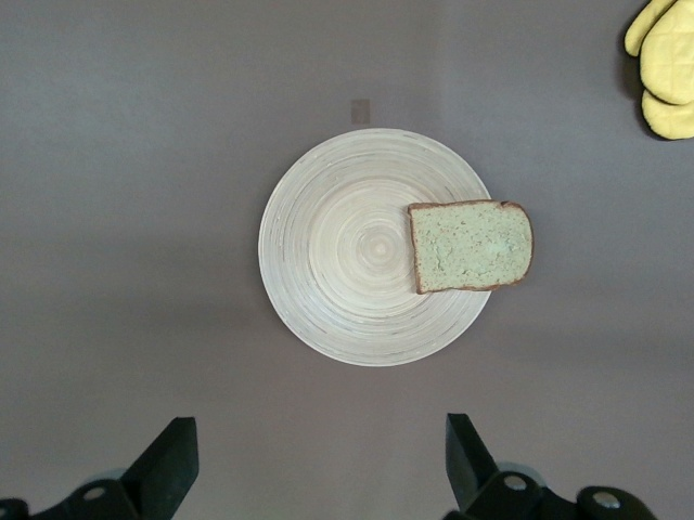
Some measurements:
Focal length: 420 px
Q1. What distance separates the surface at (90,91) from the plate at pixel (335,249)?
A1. 368 mm.

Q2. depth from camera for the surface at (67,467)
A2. 621 mm.

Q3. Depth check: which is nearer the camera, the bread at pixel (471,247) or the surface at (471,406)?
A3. The bread at pixel (471,247).

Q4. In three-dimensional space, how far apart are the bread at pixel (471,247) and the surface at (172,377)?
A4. 446 mm.

